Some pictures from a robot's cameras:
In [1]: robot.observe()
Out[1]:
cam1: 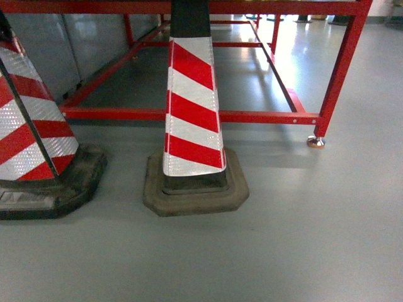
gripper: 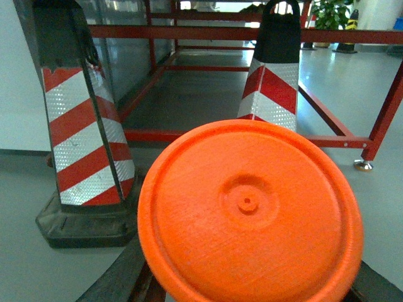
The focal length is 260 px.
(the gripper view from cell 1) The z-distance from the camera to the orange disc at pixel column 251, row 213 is 6.4 cm.
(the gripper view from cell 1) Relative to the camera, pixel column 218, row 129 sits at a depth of 6.7 cm.
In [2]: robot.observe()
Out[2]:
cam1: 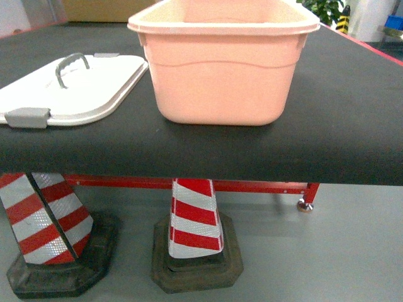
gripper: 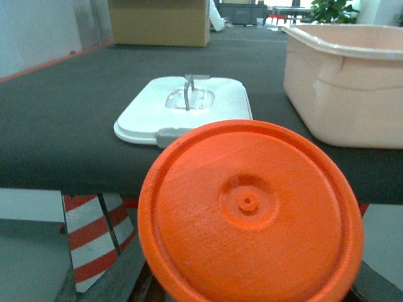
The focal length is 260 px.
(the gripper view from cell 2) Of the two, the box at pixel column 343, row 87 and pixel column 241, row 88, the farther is pixel column 241, row 88.
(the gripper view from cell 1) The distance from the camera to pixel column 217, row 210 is 6.3 cm.
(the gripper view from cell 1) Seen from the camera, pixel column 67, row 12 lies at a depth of 58.1 cm.
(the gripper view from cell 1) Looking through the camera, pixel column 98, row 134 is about 68.7 cm away.
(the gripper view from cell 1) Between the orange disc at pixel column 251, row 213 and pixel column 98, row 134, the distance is 69.8 cm.
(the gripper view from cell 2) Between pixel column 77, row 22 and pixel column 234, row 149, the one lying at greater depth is pixel column 77, row 22.
